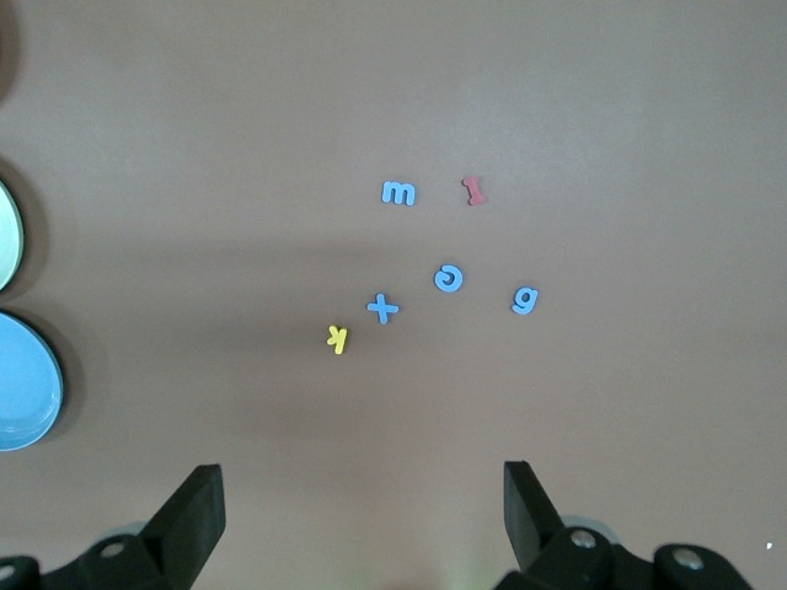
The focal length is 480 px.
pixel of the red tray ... No red tray visible.
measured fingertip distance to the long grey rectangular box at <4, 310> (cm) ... Not in view.
